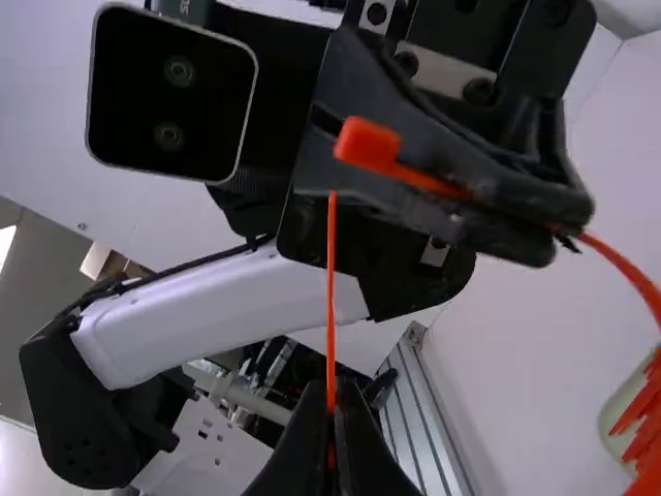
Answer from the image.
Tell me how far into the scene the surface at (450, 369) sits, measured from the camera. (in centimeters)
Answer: approx. 66.6 cm
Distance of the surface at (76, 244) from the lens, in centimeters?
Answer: approx. 308.1 cm
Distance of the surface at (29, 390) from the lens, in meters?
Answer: approx. 0.248 m
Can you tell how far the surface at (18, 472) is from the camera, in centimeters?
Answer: approx. 294.6 cm
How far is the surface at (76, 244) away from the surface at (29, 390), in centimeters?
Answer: approx. 334.3 cm
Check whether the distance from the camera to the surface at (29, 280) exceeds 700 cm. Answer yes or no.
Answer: no
